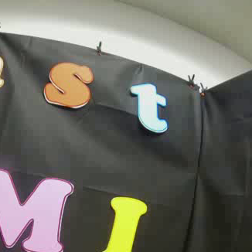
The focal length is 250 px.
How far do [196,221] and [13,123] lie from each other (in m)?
0.894

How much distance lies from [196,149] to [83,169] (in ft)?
1.990

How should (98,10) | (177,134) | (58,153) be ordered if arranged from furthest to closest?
(98,10), (177,134), (58,153)

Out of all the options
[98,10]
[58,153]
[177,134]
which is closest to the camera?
[58,153]

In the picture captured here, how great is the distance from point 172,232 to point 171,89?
30.90 inches

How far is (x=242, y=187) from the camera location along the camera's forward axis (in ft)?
3.334

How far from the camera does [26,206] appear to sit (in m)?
0.737

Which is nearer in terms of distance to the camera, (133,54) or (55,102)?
(55,102)

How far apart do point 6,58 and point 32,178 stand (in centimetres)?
61.2

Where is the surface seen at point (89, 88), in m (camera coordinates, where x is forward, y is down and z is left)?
(1.087, -0.185, 0.146)

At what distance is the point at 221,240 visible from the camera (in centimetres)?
95.1

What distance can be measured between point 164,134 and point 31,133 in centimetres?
58.8

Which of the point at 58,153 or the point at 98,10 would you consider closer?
the point at 58,153

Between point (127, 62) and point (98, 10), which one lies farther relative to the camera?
point (98, 10)

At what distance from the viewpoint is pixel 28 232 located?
710 millimetres

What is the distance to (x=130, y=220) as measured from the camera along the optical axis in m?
0.905

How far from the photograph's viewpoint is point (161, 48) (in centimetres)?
149.9

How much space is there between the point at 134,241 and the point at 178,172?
402 mm

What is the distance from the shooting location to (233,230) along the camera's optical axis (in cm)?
94.3

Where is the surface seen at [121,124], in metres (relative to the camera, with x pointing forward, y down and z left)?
(1.070, -0.005, 0.021)

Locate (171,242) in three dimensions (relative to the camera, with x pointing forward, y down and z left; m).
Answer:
(0.962, 0.526, -0.224)

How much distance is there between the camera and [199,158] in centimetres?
122.2

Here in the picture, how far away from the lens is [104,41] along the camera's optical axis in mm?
1326
